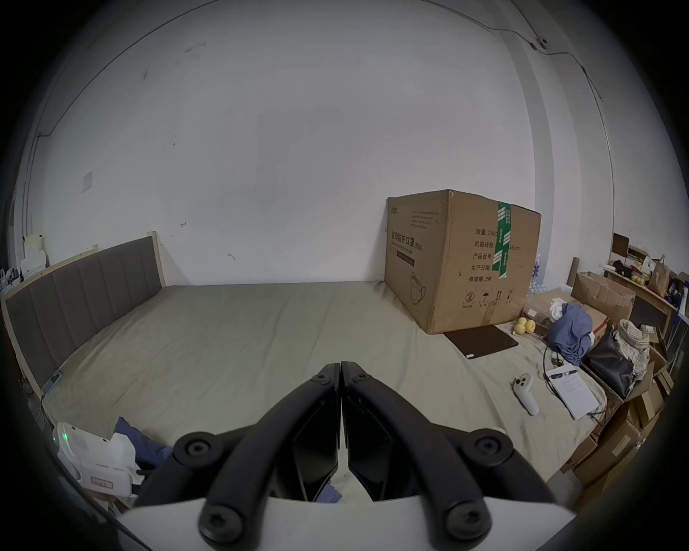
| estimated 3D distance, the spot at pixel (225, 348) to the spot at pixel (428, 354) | 63.4 centimetres |
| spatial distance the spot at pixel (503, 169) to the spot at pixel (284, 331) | 175.5 centimetres |
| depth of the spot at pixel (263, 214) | 105.0 centimetres |
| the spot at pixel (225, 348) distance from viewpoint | 55.3 centimetres |
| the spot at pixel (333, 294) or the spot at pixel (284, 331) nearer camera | the spot at pixel (284, 331) |
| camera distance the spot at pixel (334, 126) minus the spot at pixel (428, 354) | 37.2 centimetres |
